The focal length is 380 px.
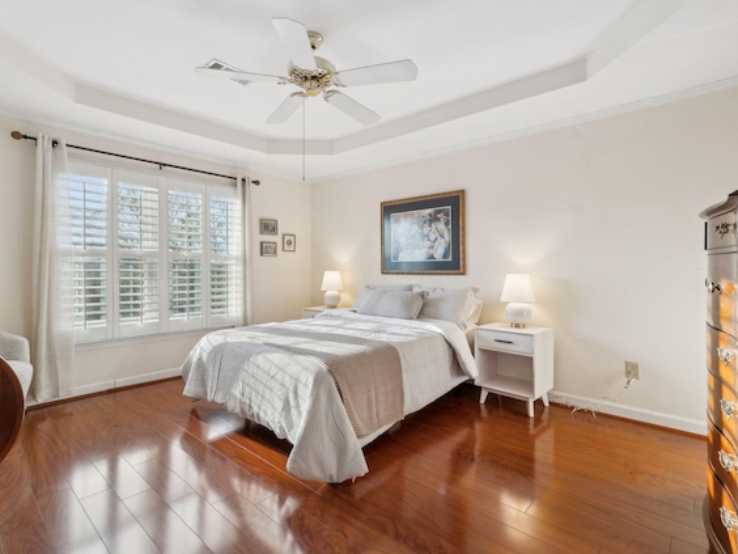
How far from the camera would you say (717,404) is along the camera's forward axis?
1.42 m

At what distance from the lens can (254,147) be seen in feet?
13.1

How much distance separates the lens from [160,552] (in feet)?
5.13

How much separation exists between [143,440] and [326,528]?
1.59 meters

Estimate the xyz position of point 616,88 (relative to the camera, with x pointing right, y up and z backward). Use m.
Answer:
(1.71, 1.30, -2.58)

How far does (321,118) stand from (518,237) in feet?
7.01

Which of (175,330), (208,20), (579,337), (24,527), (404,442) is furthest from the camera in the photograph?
(175,330)

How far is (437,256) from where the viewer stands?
3983mm

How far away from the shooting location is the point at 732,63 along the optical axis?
7.45 feet

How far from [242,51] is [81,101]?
143cm

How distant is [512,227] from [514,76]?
1.26 meters

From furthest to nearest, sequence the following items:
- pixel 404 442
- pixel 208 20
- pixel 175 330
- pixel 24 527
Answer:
pixel 175 330 → pixel 404 442 → pixel 208 20 → pixel 24 527

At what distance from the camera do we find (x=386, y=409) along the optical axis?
7.71ft

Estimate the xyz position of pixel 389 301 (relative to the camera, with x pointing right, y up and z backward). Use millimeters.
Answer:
(201, -244, -3694)

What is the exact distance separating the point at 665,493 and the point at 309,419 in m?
1.88

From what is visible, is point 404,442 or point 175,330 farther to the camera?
point 175,330

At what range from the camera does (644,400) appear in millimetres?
2822

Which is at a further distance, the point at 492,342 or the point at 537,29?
the point at 492,342

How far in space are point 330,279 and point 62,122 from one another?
2.95 meters

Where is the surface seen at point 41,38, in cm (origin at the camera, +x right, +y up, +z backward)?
(-199, 145, -229)

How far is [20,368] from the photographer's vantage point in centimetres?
260

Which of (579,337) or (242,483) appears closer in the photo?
(242,483)

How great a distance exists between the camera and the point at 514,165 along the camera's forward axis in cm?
344
